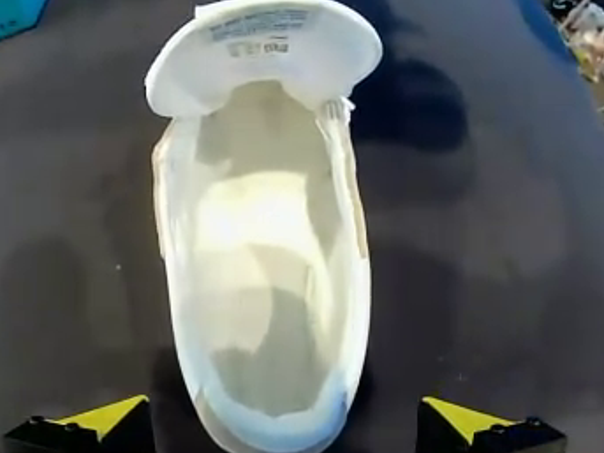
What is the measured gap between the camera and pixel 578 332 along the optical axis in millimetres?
252

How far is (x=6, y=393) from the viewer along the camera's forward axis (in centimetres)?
18.7

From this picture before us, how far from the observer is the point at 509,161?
28.8 cm

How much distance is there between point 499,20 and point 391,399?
1.390ft

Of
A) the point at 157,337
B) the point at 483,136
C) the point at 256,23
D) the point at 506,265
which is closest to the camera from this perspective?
the point at 256,23

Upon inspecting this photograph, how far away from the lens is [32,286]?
8.41 inches

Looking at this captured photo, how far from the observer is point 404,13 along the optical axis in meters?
0.33

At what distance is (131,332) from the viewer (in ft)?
0.71

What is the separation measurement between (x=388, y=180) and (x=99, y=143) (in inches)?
8.61

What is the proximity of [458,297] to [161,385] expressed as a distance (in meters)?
0.21

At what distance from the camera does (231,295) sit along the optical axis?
227mm

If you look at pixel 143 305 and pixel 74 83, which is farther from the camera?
pixel 74 83

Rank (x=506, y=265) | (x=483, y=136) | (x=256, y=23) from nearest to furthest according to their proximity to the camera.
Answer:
(x=256, y=23) < (x=506, y=265) < (x=483, y=136)

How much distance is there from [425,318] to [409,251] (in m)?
0.05

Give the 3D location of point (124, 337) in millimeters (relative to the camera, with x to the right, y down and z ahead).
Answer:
(-115, 70, 214)

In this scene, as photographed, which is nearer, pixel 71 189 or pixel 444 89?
pixel 71 189

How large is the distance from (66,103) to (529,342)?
16.77 inches

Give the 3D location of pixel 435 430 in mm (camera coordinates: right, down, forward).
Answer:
(36, 53, 83)

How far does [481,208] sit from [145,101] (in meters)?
0.28

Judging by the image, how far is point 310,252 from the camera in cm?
24.0

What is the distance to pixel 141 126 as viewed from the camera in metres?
0.26

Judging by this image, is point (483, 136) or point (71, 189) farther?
point (483, 136)

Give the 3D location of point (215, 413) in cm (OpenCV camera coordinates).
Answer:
(-3.0, 6.5, 11.6)
